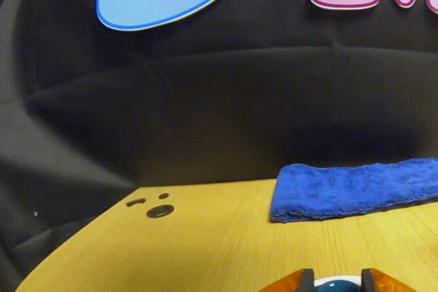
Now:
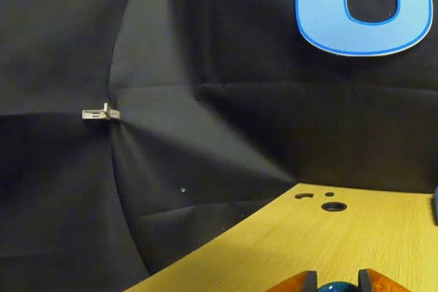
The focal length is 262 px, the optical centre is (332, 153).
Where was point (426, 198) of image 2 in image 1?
[270, 186]
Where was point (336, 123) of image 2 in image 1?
[144, 111]
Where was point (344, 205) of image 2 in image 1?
[172, 208]
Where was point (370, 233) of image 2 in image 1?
[184, 243]
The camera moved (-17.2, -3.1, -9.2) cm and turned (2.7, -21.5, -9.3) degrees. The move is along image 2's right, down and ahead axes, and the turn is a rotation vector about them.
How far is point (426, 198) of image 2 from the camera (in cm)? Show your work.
In image 1: (270, 186)
Lens distortion: too large to triangulate
Depth by eye ~ 59.8 cm
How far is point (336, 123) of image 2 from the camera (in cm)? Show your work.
In image 1: (144, 111)
Lens distortion: too large to triangulate
Depth by eye ~ 58.0 cm
